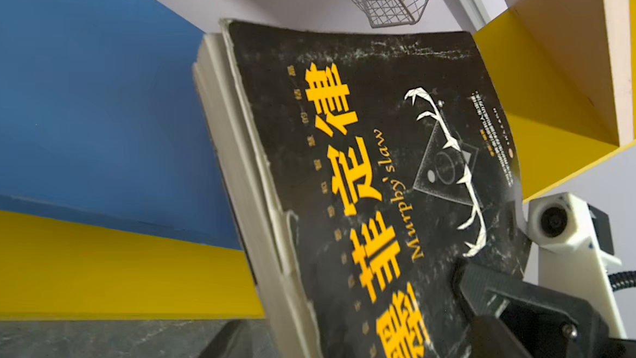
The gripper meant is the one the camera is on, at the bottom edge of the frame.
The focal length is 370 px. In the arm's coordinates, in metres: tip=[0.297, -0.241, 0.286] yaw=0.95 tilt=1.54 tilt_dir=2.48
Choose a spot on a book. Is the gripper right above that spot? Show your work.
Book: at (367, 177)
Where the gripper would land: below the image
Gap right in the image: about -0.002 m
Gap up in the image: about 0.058 m
Image right, in the arm's axes = (cos(yaw), sin(yaw)) = (cos(0.95), sin(0.95)) = (0.582, 0.813)
Image up, in the arm's axes = (-sin(yaw), cos(yaw)) = (-0.813, 0.582)
Move = gap right * image right + gap up * image up = -0.002 * (0.582, 0.813) + 0.058 * (-0.813, 0.582) = (-0.048, 0.032) m
Target = tip + move = (0.297, -0.241) + (-0.048, 0.032) = (0.249, -0.209) m
Distance to move = sqrt((-0.048)^2 + 0.032^2) = 0.058 m
Lined up (within 0.02 m)? 0.058 >= 0.02, so no
